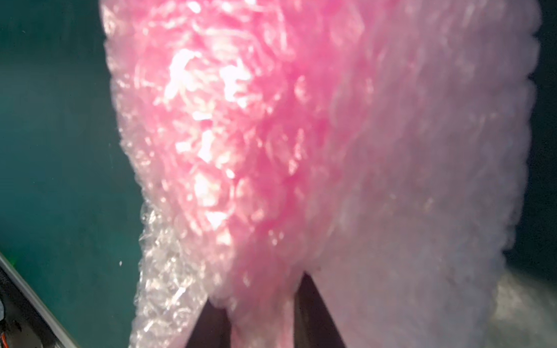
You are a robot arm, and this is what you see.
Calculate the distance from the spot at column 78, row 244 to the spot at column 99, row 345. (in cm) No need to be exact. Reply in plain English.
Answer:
The distance of the spot at column 78, row 244 from the spot at column 99, row 345 is about 7 cm.
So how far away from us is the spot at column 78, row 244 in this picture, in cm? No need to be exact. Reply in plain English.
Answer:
Along the camera's viewing axis, the spot at column 78, row 244 is 25 cm out.
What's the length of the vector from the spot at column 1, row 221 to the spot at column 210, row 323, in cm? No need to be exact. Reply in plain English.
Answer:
From the spot at column 1, row 221 to the spot at column 210, row 323 it is 35 cm.
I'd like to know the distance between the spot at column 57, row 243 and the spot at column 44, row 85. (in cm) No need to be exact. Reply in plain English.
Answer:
The straight-line distance between the spot at column 57, row 243 and the spot at column 44, row 85 is 12 cm.
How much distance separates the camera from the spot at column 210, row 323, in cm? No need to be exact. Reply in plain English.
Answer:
The depth of the spot at column 210, row 323 is 8 cm.
